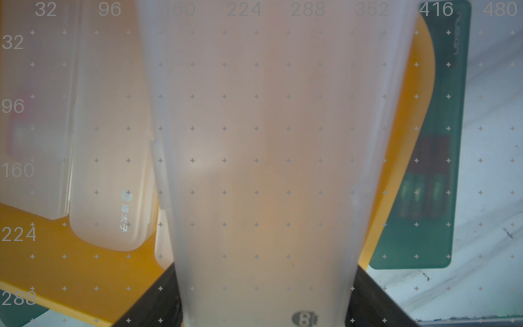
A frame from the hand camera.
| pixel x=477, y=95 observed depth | 165 millimetres |
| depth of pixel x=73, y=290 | 142 millimetres |
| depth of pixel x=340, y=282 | 77 millimetres |
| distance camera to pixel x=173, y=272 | 84 millimetres |
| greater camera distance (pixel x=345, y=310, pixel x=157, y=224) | pixel x=157, y=224 |
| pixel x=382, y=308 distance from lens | 65 millimetres |
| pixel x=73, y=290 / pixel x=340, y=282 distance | 188 millimetres |
